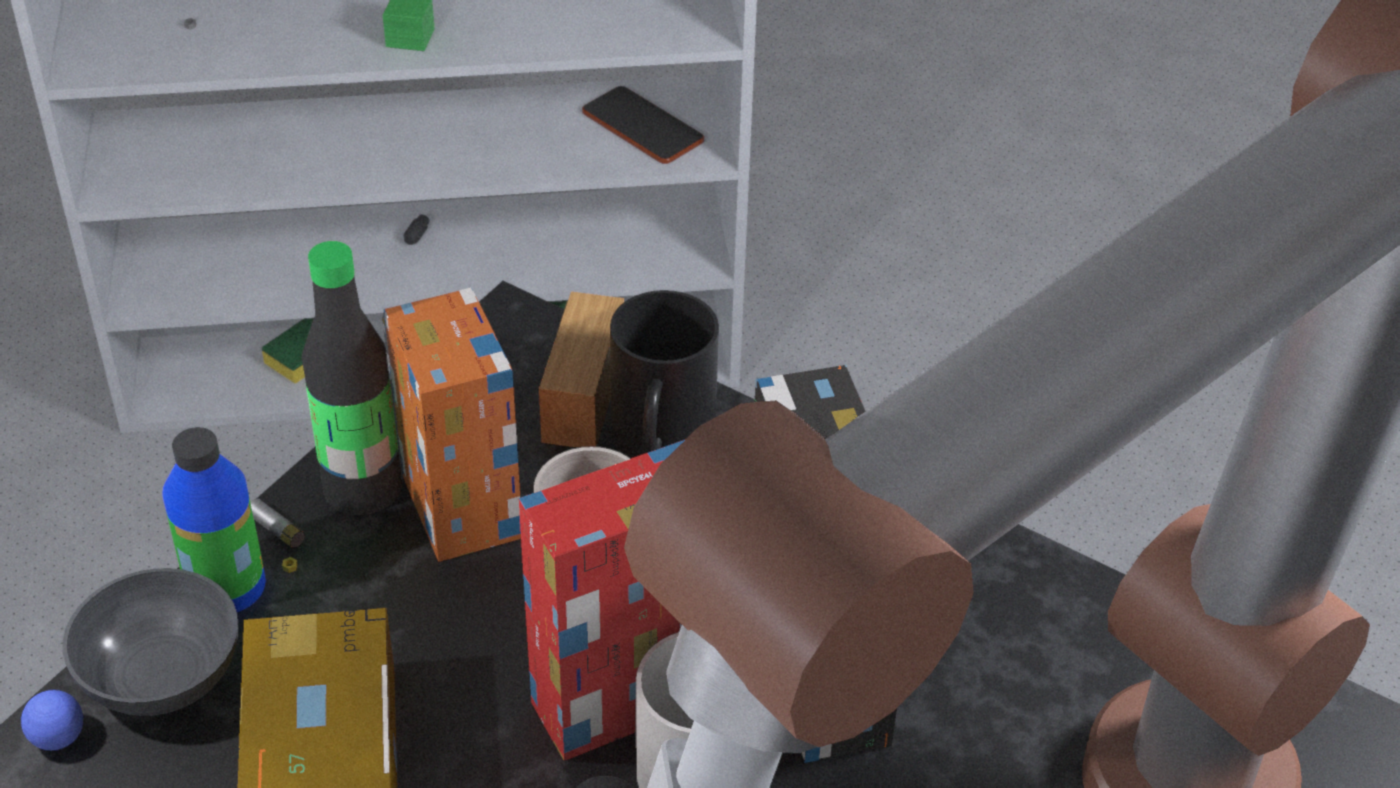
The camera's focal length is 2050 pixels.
Input: Estimate the true distance between the bowl @ (151, 641) and the ball @ (52, 720).
Output: About 0.11 m.
Input: Compute the depth of the bowl @ (151, 641) in camera coordinates.
Output: About 1.45 m.
Input: Estimate the camera's range to the box @ (455, 422).
Output: About 1.42 m.
Input: Is the ball @ (52, 720) more distant from the camera than 0.6 m? Return a boolean.
Output: True
Input: What's the camera's distance to the point at (1161, 353)?
Output: About 0.93 m.
Input: How far does the bottle @ (349, 391) lie from the point of view of this shot?
Output: About 1.45 m.
Input: checking depth order, the point at (749, 737) or the point at (585, 348) nearer the camera?
Output: The point at (749, 737).
